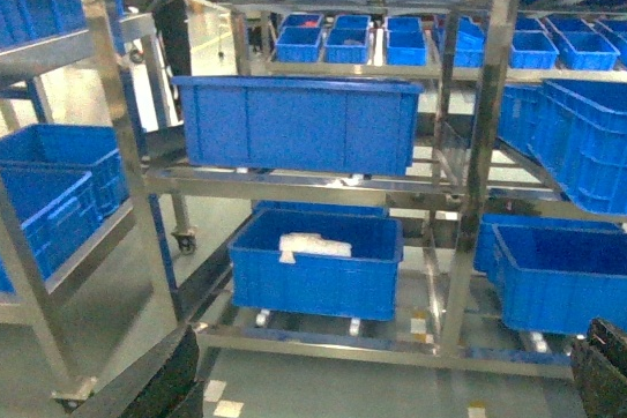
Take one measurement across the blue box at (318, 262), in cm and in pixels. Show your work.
Physical size ≈ 40.2 cm
Opposite edges: (230, 254), (397, 270)
Size in the image = √((397 - 230)² + (270 - 254)²) = 168 px
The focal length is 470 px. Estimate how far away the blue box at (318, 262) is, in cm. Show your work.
Depth = focal length · physical size / size in the image = 470 · 40.2 / 168 = 112.5 cm
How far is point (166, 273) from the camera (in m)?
1.022
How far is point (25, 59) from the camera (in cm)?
93.3
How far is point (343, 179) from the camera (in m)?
0.899
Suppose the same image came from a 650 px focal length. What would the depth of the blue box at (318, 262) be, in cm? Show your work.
Depth = focal length · physical size / size in the image = 650 · 40.2 / 168 = 155.5 cm
